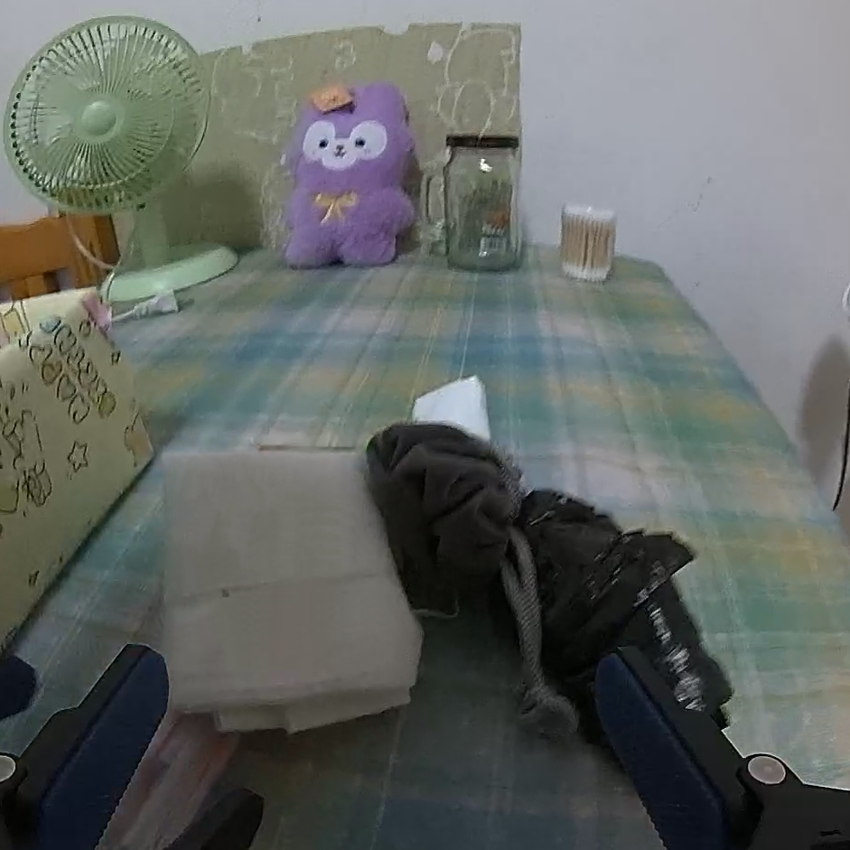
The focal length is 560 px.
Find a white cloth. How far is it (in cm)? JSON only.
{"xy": [292, 628], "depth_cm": 14.8}
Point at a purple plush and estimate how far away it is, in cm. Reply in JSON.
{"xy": [347, 159], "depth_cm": 50.0}
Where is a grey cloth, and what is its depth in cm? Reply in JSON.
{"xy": [447, 493], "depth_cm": 17.5}
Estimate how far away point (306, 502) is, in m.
0.174
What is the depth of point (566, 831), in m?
0.127
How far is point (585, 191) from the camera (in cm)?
54.5
